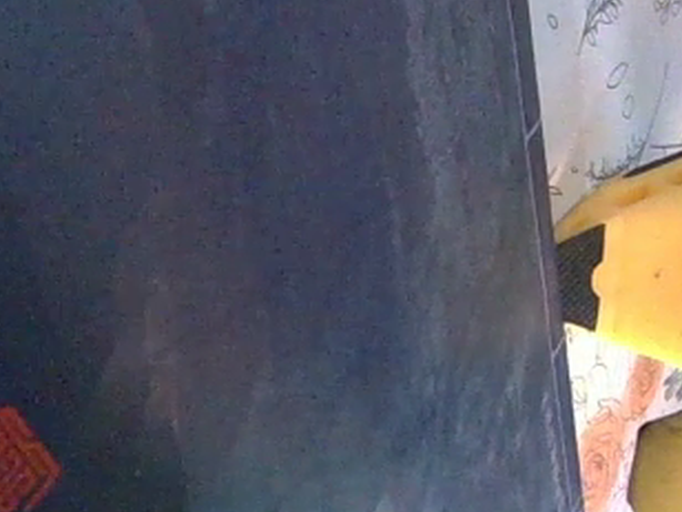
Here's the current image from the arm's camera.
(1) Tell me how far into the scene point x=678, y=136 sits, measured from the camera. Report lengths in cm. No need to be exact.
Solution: ~24 cm.
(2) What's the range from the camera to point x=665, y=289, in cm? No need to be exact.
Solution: ~19 cm.
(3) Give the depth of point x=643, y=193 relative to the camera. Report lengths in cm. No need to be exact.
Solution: ~19 cm.
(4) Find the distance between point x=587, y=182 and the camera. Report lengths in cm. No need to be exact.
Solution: ~20 cm.
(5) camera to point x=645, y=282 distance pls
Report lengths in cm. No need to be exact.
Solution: ~19 cm.
